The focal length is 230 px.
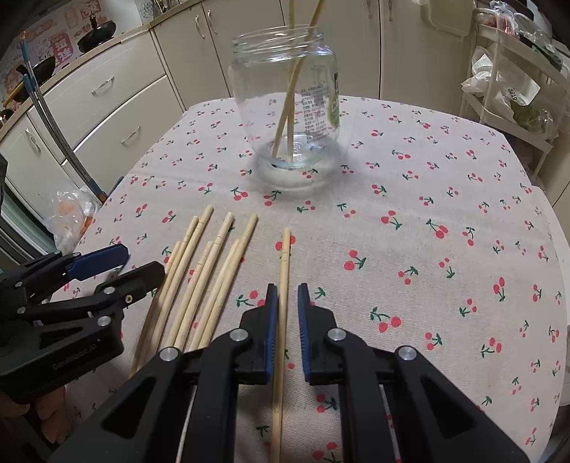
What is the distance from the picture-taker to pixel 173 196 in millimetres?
200

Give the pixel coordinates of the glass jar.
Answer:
(287, 101)

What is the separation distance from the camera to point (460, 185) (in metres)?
0.153

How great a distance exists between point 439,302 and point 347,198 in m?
0.100

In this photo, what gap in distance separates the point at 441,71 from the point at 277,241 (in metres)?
0.908

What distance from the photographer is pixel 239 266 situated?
0.147m

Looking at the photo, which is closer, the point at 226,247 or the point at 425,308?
the point at 425,308

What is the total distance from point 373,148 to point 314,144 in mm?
67

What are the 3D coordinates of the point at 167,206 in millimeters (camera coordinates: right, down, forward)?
(-111, -24, 193)

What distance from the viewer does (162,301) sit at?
0.449 ft

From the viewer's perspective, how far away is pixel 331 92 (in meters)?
0.139

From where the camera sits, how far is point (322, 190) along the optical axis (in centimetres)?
17.4

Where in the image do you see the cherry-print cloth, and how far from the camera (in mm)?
[415,218], 144 mm

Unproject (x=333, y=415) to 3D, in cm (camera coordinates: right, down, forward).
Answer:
(2.4, 9.3, 8.5)

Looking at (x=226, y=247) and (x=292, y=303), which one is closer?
(x=292, y=303)

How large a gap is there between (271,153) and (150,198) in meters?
0.135

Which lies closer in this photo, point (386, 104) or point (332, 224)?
point (332, 224)

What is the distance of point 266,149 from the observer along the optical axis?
0.593 ft

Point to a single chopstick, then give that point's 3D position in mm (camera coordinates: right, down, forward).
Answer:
[284,284], at (0, 32, 132)

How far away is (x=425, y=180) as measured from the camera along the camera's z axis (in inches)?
6.41
